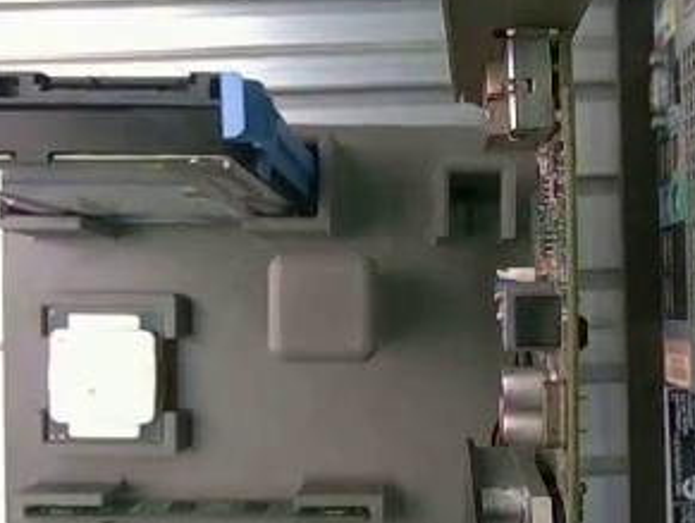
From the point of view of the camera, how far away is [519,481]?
136mm

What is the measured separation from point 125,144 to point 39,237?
0.169 metres

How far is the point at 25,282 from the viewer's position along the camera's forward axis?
1.345 ft

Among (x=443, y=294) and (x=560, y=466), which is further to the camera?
(x=443, y=294)

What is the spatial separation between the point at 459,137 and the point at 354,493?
0.499 ft

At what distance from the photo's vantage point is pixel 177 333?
0.396m

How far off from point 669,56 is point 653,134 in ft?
0.110

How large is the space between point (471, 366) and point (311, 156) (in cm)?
11.0

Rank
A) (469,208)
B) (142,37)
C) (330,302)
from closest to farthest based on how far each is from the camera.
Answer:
1. (330,302)
2. (469,208)
3. (142,37)

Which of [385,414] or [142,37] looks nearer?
[385,414]

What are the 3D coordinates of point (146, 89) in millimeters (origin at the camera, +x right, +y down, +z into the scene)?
(-51, -44, 255)

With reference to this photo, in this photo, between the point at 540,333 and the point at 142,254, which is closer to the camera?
the point at 540,333

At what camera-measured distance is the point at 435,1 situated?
0.405 meters

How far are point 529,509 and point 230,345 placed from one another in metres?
0.282

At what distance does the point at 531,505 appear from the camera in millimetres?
129

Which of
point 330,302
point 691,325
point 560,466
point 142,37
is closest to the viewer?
point 560,466

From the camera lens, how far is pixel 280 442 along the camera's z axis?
397 mm

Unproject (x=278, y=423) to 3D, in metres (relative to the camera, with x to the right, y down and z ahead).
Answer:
(-0.028, 0.068, 0.398)

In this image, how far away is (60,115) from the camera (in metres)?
0.256

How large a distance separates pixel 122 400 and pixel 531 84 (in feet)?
0.936

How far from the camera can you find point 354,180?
0.399 metres

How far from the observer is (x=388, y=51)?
406 millimetres

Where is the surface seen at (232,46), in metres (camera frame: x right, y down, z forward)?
(-0.047, -0.090, 0.414)
